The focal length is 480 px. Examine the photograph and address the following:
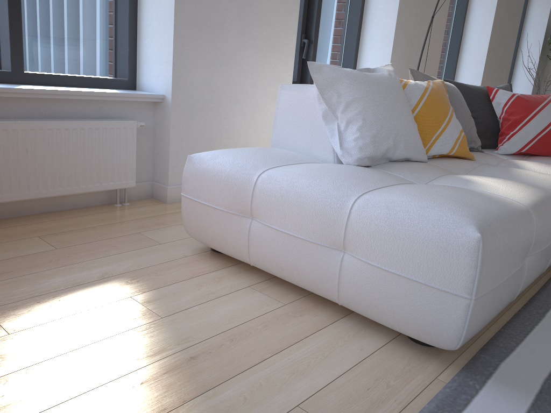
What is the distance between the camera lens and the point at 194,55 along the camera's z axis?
2627 mm

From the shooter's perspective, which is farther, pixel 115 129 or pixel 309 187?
pixel 115 129

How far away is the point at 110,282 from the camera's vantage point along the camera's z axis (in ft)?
5.49

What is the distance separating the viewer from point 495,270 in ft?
4.31

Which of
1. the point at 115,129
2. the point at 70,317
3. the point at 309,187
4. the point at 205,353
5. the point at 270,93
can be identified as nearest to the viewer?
the point at 205,353

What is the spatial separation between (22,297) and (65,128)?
3.26 ft

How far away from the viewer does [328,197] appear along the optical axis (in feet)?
5.04

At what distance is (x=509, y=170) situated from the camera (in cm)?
216

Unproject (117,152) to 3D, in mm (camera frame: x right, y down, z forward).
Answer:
(-819, -279, 2466)

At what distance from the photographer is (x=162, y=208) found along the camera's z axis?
8.54 feet

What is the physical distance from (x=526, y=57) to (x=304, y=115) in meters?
6.88

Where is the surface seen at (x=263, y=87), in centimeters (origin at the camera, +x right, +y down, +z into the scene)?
(-8, -77, 309)

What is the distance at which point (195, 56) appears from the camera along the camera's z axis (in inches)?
104

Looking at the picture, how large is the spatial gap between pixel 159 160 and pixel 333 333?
1.65m

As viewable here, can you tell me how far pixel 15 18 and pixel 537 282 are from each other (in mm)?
2645

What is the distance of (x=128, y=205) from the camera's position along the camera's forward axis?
103 inches

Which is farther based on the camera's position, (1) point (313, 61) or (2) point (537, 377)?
(1) point (313, 61)

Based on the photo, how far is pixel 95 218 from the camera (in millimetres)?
2338

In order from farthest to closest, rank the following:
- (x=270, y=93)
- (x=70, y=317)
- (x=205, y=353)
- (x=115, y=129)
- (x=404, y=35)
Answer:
(x=404, y=35), (x=270, y=93), (x=115, y=129), (x=70, y=317), (x=205, y=353)

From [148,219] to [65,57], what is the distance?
1016 millimetres

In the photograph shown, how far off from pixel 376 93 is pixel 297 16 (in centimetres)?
142

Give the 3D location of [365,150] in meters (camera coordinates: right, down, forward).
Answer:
(0.37, -0.23, 1.95)

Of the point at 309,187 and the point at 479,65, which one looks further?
the point at 479,65
